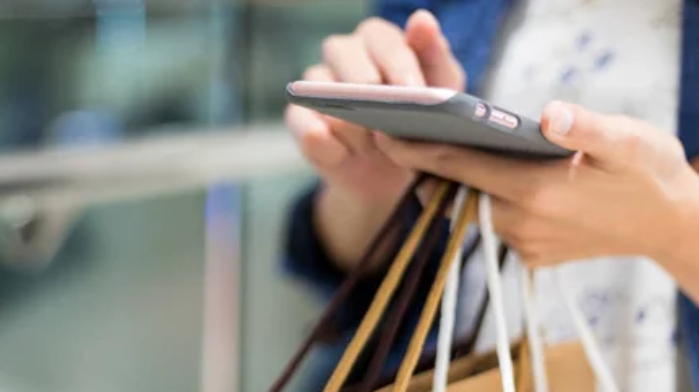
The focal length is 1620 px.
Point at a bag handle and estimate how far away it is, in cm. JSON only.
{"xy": [505, 363], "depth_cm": 78.7}
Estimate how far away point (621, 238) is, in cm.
87.6
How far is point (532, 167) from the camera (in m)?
0.825
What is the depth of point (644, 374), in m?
0.990
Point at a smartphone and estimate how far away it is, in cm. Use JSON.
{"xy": [428, 117], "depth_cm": 74.9}
